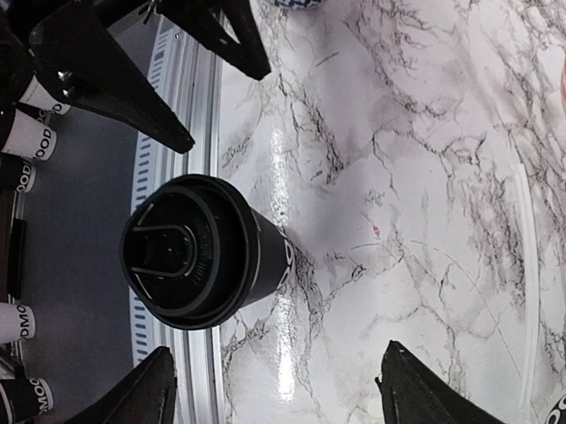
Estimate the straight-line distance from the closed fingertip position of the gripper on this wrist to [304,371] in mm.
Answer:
165

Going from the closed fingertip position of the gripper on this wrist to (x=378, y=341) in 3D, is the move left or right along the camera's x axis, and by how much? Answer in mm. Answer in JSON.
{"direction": "right", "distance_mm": 80}

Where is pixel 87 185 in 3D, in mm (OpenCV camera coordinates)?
(-275, -37, 388)

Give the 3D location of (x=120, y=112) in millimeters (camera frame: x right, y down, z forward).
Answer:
(-66, -42, 114)

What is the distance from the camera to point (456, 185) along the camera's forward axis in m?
0.216

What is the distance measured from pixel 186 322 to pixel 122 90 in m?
0.117

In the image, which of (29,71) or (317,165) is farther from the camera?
(29,71)

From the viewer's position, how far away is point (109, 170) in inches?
14.67

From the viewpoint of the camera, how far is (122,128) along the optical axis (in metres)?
0.378

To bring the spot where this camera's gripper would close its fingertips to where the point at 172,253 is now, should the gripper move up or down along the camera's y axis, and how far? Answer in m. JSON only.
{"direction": "up", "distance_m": 0.028}

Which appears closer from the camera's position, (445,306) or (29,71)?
(445,306)

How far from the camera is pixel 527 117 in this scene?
0.647ft

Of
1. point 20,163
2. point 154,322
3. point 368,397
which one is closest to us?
point 368,397

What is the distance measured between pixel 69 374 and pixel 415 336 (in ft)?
1.566

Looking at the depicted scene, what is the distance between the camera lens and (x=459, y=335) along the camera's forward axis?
0.636ft

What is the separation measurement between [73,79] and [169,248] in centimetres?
10.0

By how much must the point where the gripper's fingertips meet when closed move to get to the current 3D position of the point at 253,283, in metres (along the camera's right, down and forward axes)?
(-0.013, -0.014, 0.061)

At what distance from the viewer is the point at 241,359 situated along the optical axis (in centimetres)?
25.5

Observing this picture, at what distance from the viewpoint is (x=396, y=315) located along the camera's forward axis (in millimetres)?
216

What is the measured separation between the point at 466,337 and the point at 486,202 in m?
0.108

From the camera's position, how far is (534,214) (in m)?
0.186

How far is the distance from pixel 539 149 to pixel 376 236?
0.553 feet

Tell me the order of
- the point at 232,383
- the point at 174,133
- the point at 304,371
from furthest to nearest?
the point at 232,383 → the point at 304,371 → the point at 174,133

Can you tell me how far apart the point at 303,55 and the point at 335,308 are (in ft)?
0.814

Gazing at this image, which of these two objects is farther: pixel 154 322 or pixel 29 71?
pixel 29 71

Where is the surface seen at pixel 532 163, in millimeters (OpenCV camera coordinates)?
(216, -39, 191)

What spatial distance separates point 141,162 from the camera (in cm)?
34.9
